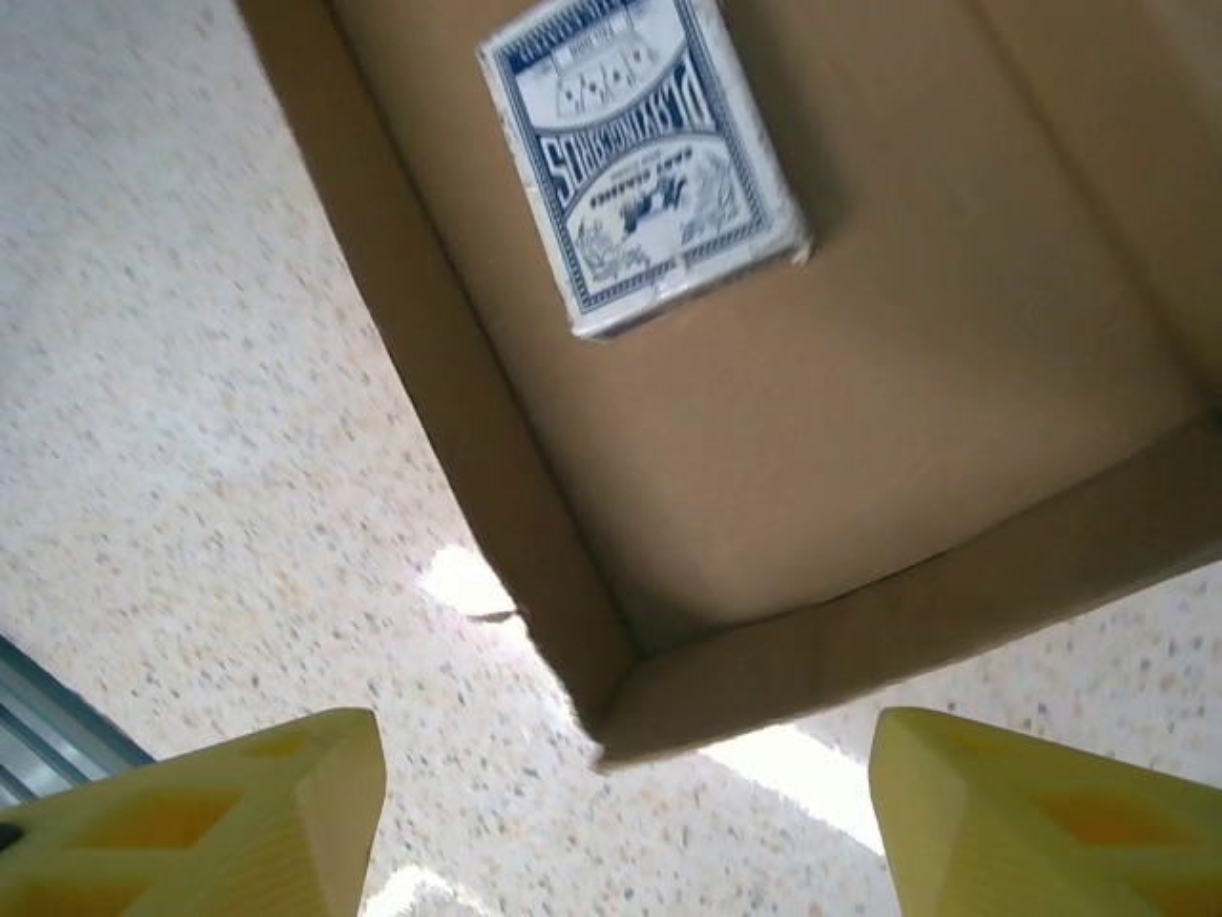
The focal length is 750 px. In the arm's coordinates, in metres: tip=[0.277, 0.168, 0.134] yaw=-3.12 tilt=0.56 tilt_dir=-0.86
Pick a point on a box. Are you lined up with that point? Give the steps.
Box: at (923, 444)
Where the gripper would land: (790, 571)
Error right in the image ≈ 0.035 m
Error up in the image ≈ 0.035 m
Image right, in the arm's axes = (cos(yaw), sin(yaw)) = (cos(-3.12), sin(-3.12)) = (-1.000, -0.022)
Image up, in the arm's axes = (-sin(yaw), cos(yaw)) = (0.022, -1.000)
Move = error right · image right + error up · image up = 0.035 · (-1.000, -0.022) + 0.035 · (0.022, -1.000) = (-0.034, -0.036) m
New position = tip + move = (0.277, 0.168) + (-0.034, -0.036) = (0.243, 0.132) m
Distance to move = √((-0.034)² + (-0.036)²) = 0.050 m
Lined up (within 0.02 m)? 0.050 ≥ 0.02, so no
